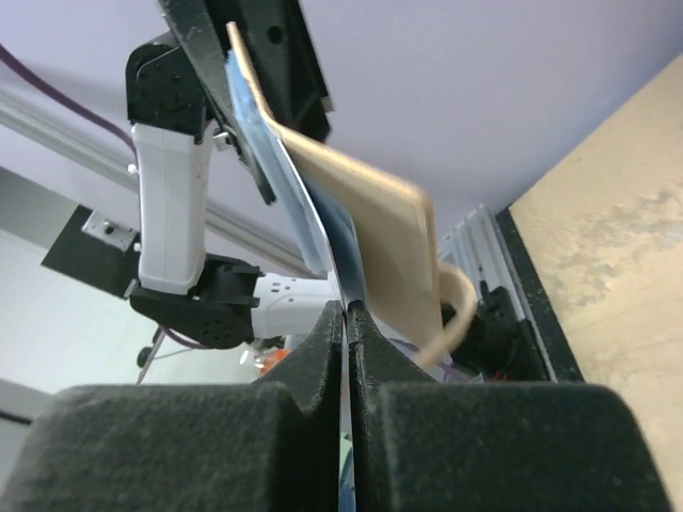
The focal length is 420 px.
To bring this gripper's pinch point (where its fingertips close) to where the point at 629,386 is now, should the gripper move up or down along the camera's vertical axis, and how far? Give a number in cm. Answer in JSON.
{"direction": "down", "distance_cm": 10.5}

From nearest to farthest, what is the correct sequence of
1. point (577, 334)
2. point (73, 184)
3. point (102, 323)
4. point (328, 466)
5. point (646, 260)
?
point (328, 466) < point (646, 260) < point (577, 334) < point (73, 184) < point (102, 323)

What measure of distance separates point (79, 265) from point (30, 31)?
2.196 feet

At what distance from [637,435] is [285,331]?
0.462 metres

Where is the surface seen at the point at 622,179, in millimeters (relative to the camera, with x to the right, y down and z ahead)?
(341, -102, 516)

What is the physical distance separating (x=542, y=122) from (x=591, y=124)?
71 millimetres

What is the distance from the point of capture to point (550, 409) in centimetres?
3.3

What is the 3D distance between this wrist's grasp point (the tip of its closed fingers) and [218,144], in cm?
17.7

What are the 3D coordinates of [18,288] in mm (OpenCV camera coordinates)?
(-1980, 161, 2483)

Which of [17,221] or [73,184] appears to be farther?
[17,221]

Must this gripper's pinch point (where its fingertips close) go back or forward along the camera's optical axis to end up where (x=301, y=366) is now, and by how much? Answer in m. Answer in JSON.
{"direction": "back", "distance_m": 0.063}

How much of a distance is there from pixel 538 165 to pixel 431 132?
18.3cm

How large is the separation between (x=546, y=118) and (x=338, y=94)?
0.313m

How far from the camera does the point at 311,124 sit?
25.0 centimetres

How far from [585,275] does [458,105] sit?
303 millimetres

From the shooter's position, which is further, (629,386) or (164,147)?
(629,386)

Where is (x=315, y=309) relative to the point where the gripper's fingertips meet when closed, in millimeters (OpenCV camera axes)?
(-36, 38, 320)

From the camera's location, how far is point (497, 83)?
594mm

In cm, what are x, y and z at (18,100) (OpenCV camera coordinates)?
(-51.4, -25.1, 64.4)

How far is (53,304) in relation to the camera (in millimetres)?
2542

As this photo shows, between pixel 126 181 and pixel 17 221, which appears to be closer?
pixel 126 181

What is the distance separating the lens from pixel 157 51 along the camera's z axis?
0.295 meters

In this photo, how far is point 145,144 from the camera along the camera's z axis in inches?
13.37

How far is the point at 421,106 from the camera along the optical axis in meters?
0.627

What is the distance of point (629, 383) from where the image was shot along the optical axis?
0.400 metres

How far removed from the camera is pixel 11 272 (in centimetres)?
250.9

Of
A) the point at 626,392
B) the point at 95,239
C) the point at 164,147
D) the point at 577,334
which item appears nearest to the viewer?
the point at 164,147
